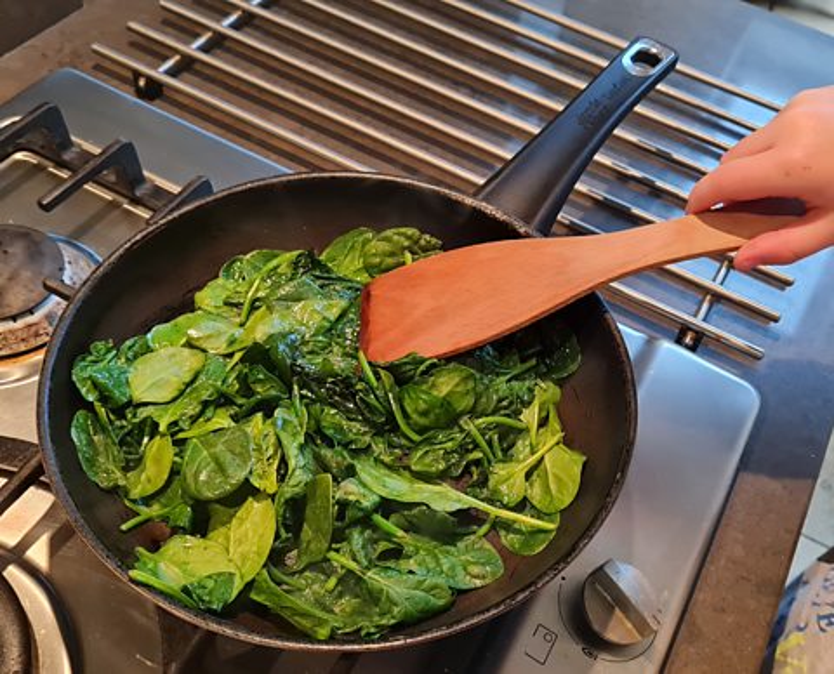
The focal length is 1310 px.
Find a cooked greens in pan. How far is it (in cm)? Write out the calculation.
Location: (325, 447)
Opposite edges: (75, 416), (579, 478)
Apparent span = √((579 − 75)² + (478 − 416)²) = 508 px
Actual span ≈ 25.1 cm
Depth = focal length × actual span ÷ apparent span = 1310 × 25.1 ÷ 508 = 64.7 cm
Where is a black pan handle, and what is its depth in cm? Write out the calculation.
Location: (575, 136)
Opposite edges: (506, 212), (661, 44)
Apparent span = √((661 − 506)² + (212 − 44)²) = 229 px
Actual span ≈ 12.2 cm
Depth = focal length × actual span ÷ apparent span = 1310 × 12.2 ÷ 229 = 69.8 cm
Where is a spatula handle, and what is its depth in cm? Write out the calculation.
Location: (683, 240)
Opposite edges: (596, 256), (793, 216)
Apparent span = √((793 − 596)² + (256 − 216)²) = 201 px
Actual span ≈ 9.8 cm
Depth = focal length × actual span ÷ apparent span = 1310 × 9.8 ÷ 201 = 63.9 cm
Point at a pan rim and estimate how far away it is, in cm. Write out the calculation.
Location: (303, 641)
Opposite edges: (37, 407), (621, 480)
Apparent span = √((621 − 37)² + (480 − 407)²) = 589 px
Actual span ≈ 25.1 cm
Depth = focal length × actual span ÷ apparent span = 1310 × 25.1 ÷ 589 = 55.8 cm
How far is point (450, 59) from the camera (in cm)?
89.9
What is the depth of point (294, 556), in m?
0.623
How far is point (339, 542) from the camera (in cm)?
62.2
